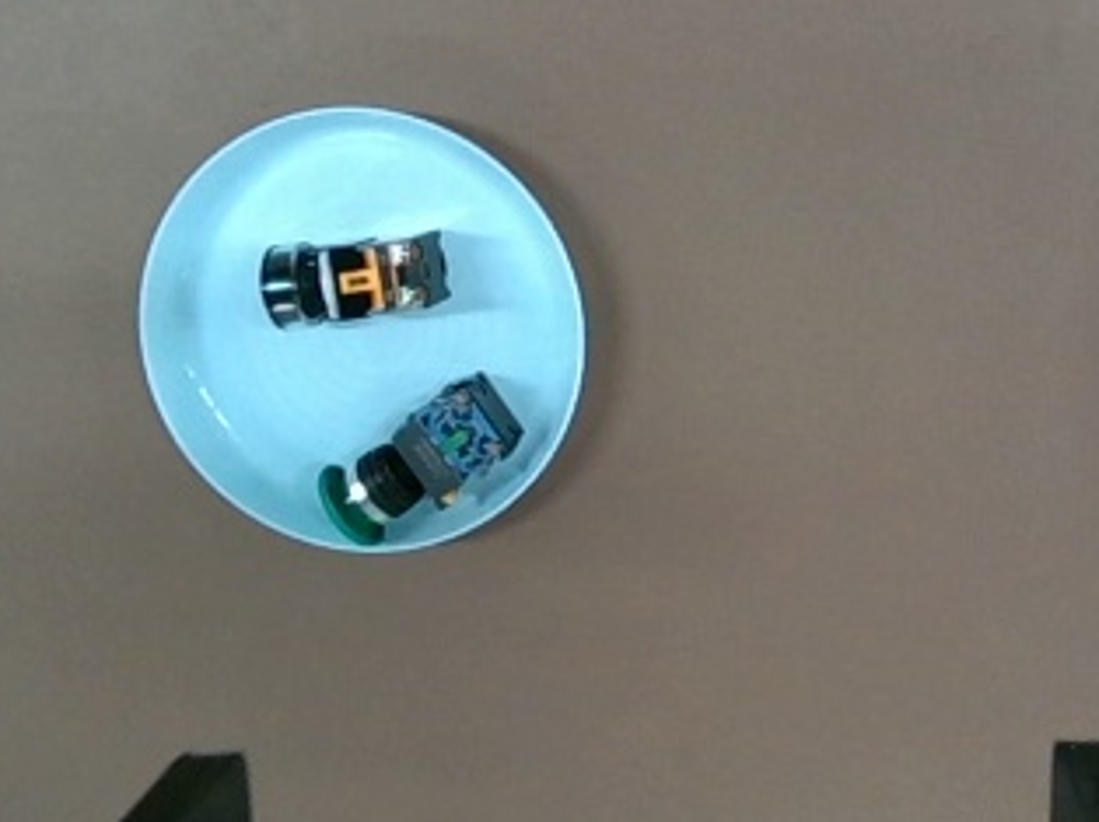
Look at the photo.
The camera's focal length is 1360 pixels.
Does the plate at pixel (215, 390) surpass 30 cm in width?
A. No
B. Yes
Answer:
A
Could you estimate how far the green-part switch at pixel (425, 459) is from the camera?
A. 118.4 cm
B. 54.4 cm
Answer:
B
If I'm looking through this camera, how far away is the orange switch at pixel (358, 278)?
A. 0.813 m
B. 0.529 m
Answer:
B
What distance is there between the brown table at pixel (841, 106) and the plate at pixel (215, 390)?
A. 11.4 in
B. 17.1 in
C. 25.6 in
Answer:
A
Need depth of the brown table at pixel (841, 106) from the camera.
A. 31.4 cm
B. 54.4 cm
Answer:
B
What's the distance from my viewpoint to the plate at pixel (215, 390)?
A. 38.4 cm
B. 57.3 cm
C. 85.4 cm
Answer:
B
